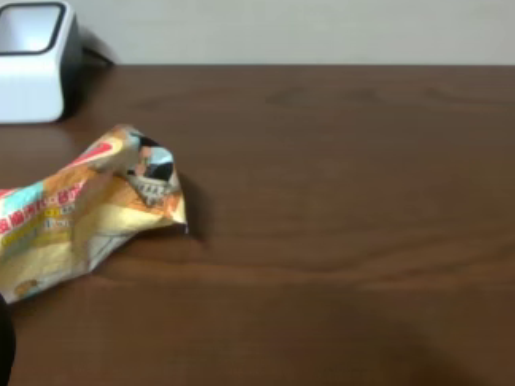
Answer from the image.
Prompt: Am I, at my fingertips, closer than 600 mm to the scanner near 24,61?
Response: yes

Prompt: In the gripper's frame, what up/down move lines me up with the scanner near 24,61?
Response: For the arm to point straight at the scanner near 24,61, its up/down shift in the gripper frame is 55 mm down.

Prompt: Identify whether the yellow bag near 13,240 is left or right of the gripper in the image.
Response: That's left.

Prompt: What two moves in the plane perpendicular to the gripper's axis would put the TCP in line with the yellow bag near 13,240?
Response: The gripper should go 135 mm to the left and 93 mm down.

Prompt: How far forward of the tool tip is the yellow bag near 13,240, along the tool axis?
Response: Looks like 158 mm.

